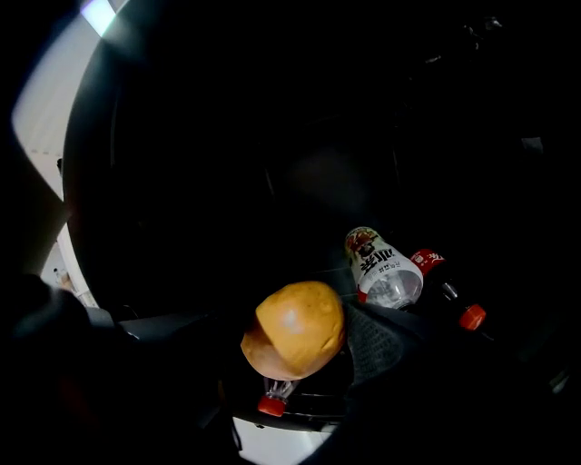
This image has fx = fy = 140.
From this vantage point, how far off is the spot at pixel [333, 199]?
28.6 cm
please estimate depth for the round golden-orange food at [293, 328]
6.7 cm
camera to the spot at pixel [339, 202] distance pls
28.5 cm
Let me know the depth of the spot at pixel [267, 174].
30.3 cm
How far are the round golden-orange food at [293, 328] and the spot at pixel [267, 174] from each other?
30.8 cm
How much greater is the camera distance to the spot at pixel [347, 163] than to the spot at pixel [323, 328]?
18.8 cm
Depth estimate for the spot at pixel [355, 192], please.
26.9 cm
